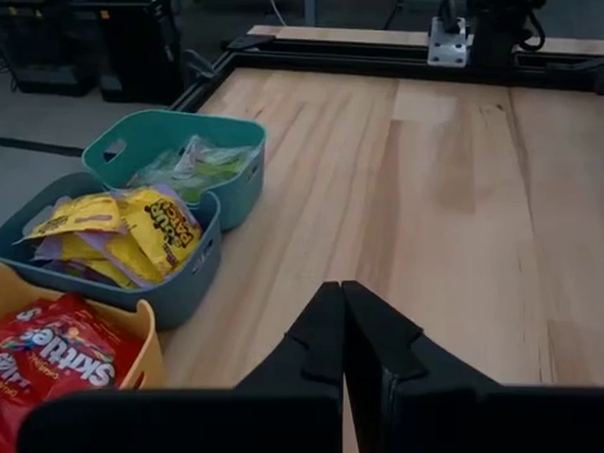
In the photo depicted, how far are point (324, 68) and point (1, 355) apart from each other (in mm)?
514

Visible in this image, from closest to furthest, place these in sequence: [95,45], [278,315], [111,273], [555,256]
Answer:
[111,273]
[278,315]
[555,256]
[95,45]

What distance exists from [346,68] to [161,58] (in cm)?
195.0

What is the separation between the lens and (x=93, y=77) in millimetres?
2442

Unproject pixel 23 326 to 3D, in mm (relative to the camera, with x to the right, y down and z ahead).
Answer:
(-164, 59, 235)

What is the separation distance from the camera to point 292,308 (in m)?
0.30

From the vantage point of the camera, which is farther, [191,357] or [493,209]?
[493,209]

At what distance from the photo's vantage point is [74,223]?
27.8cm

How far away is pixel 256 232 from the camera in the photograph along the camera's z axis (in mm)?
363

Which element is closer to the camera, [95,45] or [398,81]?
[398,81]

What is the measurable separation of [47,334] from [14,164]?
7.120 feet

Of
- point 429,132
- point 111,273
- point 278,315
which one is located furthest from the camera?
point 429,132

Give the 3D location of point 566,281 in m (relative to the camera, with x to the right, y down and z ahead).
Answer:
(0.202, 0.042, 0.310)

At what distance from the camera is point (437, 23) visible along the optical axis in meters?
0.65

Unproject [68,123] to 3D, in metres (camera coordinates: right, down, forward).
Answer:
(-1.283, -0.563, 2.215)

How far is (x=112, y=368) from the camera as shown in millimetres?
223

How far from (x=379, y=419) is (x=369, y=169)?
1.216ft

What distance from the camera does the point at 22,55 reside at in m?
2.39

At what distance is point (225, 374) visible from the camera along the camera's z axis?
0.875 ft

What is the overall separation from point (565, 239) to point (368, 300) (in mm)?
322

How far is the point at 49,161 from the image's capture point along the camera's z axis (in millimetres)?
1951

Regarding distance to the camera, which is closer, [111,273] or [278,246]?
[111,273]

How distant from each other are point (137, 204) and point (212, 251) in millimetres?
63
